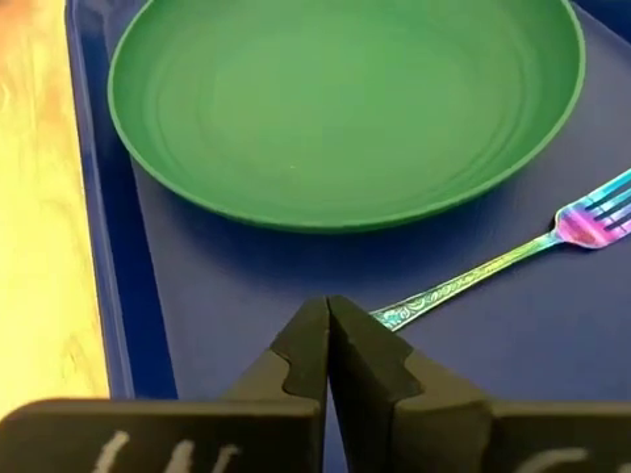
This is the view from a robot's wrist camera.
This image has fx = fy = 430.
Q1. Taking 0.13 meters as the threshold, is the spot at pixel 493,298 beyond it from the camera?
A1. yes

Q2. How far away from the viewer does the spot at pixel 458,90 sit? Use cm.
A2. 24.2 centimeters

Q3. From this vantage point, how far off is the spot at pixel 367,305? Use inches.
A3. 7.5 inches

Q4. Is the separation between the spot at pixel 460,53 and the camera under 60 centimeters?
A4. yes

